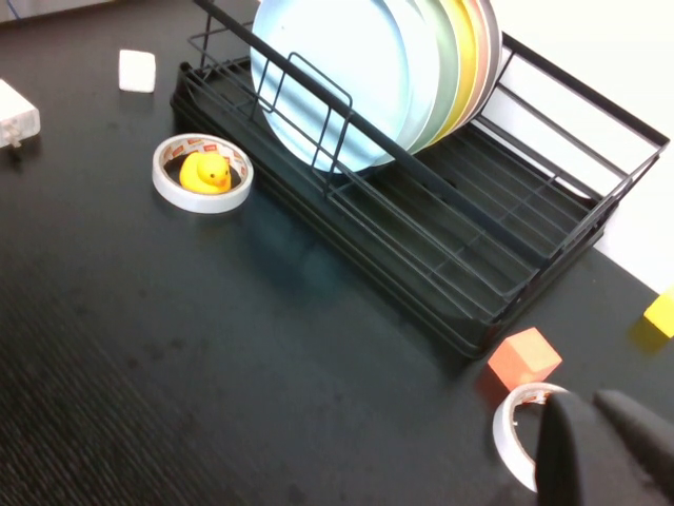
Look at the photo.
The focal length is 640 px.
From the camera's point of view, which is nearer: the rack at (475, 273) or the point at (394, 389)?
the point at (394, 389)
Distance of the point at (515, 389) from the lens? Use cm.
about 53.2 cm
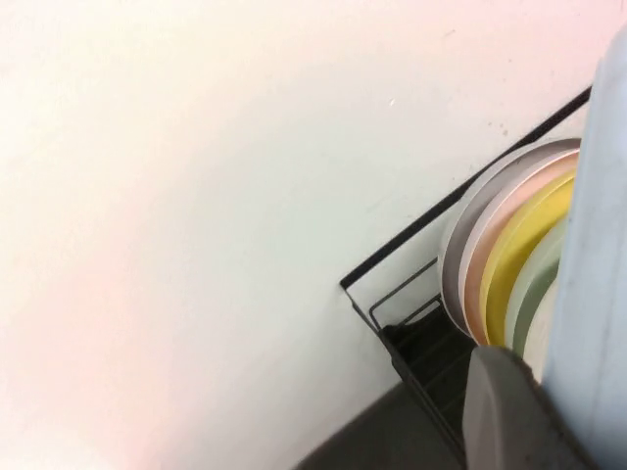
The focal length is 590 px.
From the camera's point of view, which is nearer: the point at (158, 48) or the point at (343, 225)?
the point at (158, 48)
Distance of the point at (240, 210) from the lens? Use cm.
about 49.7 cm
